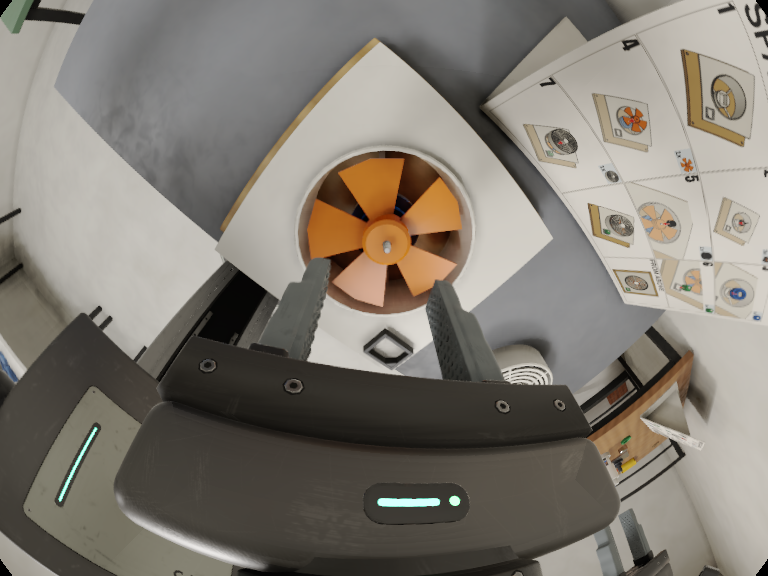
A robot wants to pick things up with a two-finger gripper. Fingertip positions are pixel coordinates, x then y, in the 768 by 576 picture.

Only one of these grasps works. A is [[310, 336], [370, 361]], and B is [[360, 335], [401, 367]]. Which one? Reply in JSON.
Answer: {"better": "B", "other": "misses"}

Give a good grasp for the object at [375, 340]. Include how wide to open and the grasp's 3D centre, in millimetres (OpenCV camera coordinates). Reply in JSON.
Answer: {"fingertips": [[365, 332], [409, 362]], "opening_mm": 66, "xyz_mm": [5, 66, 302]}

